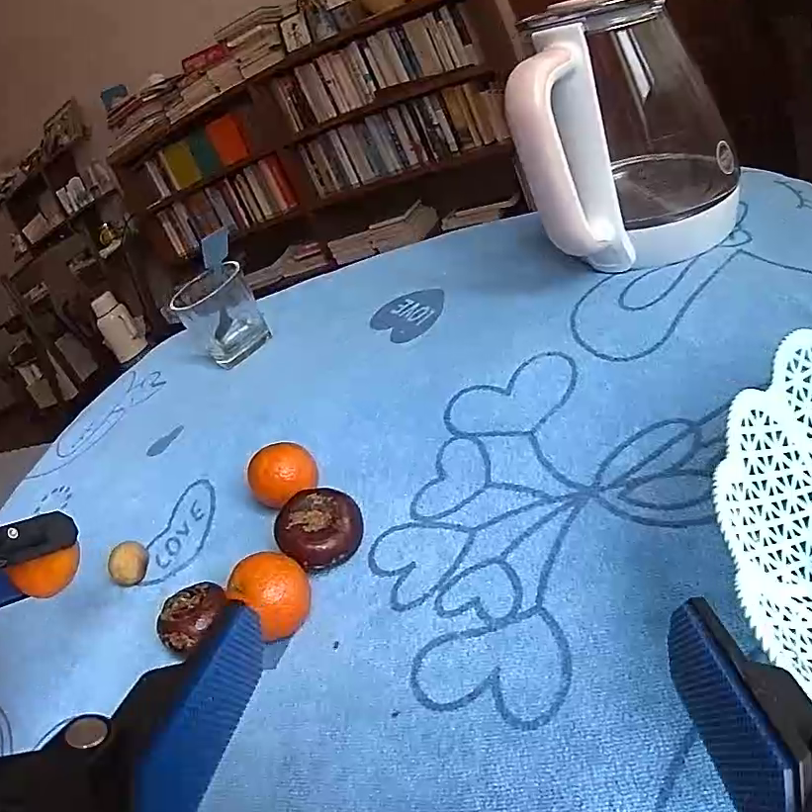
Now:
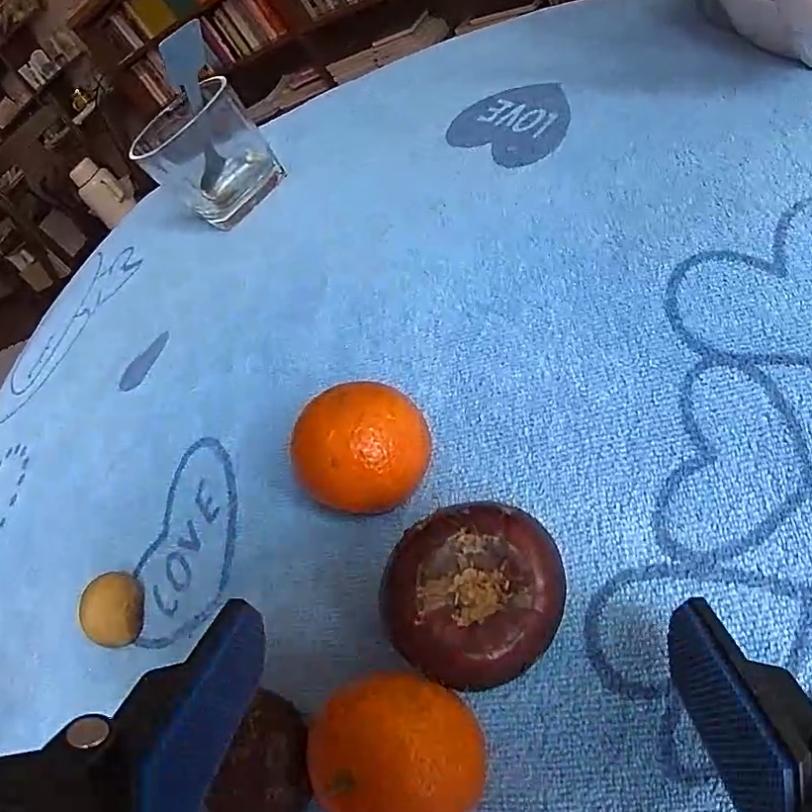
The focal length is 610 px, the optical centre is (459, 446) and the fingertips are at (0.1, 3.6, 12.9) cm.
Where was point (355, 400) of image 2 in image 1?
[282, 448]
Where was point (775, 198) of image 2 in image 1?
[523, 355]
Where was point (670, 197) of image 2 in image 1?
[468, 358]
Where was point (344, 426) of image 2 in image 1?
[272, 456]
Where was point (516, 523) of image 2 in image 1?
[338, 494]
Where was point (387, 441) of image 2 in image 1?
[293, 467]
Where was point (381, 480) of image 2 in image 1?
[287, 484]
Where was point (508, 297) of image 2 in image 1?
[371, 409]
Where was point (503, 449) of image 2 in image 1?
[351, 479]
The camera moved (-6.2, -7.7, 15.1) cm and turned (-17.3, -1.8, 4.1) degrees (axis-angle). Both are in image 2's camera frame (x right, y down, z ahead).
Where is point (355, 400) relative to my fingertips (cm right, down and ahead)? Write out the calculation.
In image 1: (282, 448)
Lens distortion: small
Corrected for the turn = (282, 448) rotated by (17.3, 1.8, -4.1) degrees = (289, 272)
Parallax in y = 272 − 400 = -128 px
Pixels from centre = 272 − 446 = -174 px
Depth = (focal length × move down − pixels from centre × move ahead) / parallax = (610 × (-7.7) − (-174) × 15.1) / (-128) = (-4697 − (-2627.4)) / (-128) = -2069.6 / (-128) = 16.2 cm
Right of the camera = (x − centre x) × depth / focal length = (355 − 459) × 16.2 / 610 = -2.8 cm
Down from the camera = (y − centre y) × depth / focal length = (400 − 446) × 16.2 / 610 = -1.2 cm
From the fingertips = (right, down, depth) − fingertips = (-2.8, -1.2, 16.2) − (0.1, 3.6, 12.9) = (-2.9, -4.8, 3.3) cm
Between the fingers? no
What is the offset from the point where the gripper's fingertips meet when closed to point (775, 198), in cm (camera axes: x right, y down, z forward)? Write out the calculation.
In image 1: (523, 355)
Lens distortion: too large to triangulate
Depth by eye ≈ 16.8 cm
Right of the camera ≈ 10.4 cm
Down from the camera ≈ -8.1 cm
From the fingertips = (right, down, depth) − fingertips = (10.4, -8.1, 16.8) − (0.1, 3.6, 12.9) = (10.3, -11.7, 3.9) cm
Between the fingers? no
